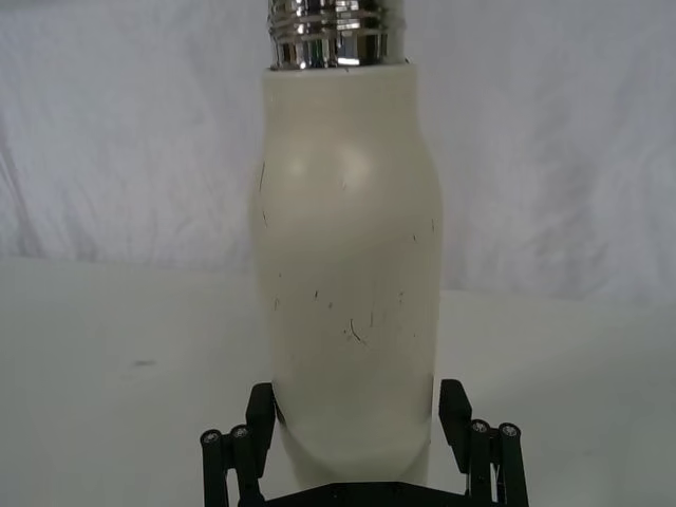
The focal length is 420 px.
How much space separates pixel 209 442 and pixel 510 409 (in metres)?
0.21

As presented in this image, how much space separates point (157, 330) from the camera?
1.315ft

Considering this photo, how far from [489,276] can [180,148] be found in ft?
1.31

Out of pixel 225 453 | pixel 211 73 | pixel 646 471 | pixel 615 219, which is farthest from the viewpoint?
pixel 211 73

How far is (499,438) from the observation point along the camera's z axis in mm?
145

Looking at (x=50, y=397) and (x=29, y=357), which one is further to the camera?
(x=29, y=357)

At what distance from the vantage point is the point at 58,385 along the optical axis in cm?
33.7

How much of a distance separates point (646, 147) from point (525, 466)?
318mm

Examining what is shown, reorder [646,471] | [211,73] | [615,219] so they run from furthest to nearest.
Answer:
[211,73] > [615,219] > [646,471]

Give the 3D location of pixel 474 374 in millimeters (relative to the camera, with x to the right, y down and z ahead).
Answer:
(99, 85, 309)

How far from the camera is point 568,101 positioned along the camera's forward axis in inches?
14.92

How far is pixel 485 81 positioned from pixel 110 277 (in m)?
0.49

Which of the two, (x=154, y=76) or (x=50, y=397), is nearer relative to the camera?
(x=50, y=397)

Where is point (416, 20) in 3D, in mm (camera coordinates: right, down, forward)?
(69, -223, 383)

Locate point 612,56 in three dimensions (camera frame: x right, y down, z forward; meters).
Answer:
(0.234, -0.177, 0.357)

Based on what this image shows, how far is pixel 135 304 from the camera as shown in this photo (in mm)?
451

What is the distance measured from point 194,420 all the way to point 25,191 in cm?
53.0

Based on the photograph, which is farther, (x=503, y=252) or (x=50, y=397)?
(x=503, y=252)

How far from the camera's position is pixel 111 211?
0.58 metres

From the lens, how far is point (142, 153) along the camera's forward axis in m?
0.53

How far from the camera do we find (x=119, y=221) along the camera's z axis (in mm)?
584

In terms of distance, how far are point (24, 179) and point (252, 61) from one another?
41.1 cm

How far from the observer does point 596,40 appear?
1.166 ft
